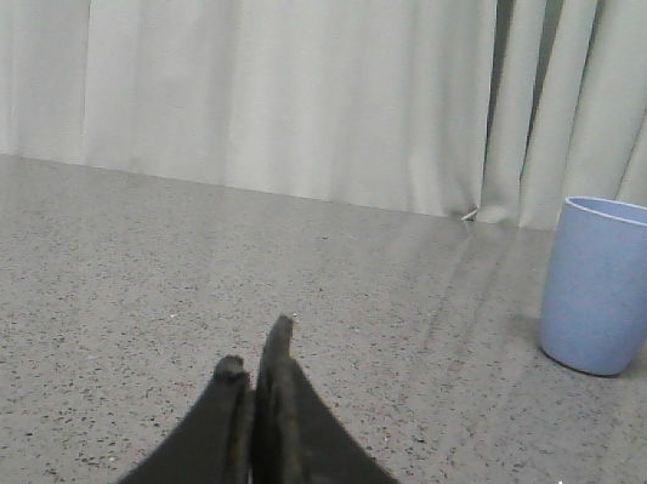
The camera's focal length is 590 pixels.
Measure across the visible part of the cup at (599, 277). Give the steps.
Physical size: about 12.1 cm
Opposite edges: (591, 374), (607, 200)
Size in pixels = sqrt((607 - 591)^2 + (374 - 200)^2) = 175 px
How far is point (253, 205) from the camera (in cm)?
71.0
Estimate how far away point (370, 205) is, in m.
0.800
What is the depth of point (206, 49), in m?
0.725
